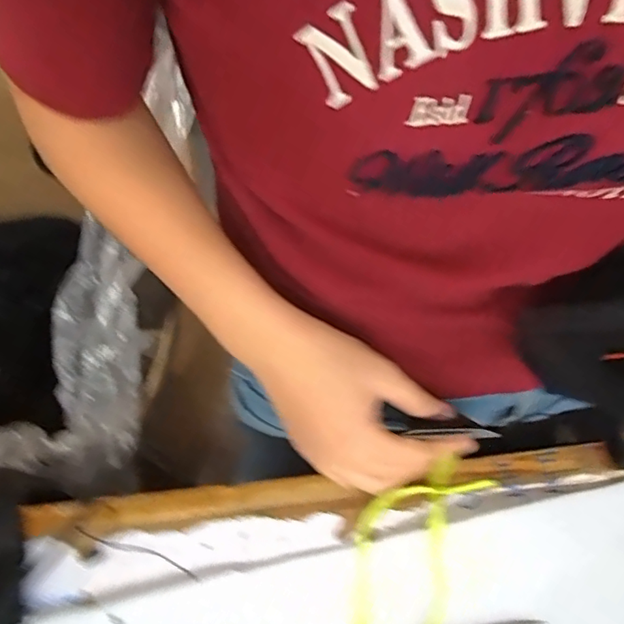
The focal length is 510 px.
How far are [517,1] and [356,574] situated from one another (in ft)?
0.986

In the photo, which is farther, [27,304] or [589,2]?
[27,304]

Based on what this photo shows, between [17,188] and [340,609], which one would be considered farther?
[17,188]

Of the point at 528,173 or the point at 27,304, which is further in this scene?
the point at 27,304

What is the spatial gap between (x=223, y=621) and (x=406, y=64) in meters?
0.306

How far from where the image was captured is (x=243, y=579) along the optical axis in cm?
30.6

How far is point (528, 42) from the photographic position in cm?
20.3

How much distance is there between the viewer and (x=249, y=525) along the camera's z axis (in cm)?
32.8

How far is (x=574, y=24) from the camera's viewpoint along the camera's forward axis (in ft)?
0.655

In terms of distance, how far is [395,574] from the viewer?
306 mm

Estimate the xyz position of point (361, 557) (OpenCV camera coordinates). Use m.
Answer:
(0.033, 0.160, 0.311)

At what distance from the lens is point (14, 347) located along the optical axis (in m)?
0.974

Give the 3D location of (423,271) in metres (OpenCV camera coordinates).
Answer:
(0.064, -0.020, 0.293)

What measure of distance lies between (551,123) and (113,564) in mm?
345

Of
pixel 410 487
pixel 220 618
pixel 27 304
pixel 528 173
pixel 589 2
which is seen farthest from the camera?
pixel 27 304

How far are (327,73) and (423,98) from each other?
0.039m

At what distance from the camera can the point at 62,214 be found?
1.138m

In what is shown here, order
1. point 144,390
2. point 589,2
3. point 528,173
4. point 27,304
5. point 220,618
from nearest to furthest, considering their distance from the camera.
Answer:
point 589,2
point 528,173
point 220,618
point 144,390
point 27,304

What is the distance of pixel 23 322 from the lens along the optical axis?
0.998 metres

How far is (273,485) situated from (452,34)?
0.277 metres

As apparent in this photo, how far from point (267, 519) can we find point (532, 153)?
26.2 cm

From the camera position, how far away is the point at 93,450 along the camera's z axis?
512 mm

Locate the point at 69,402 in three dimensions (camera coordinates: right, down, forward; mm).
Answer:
(-251, 99, 535)
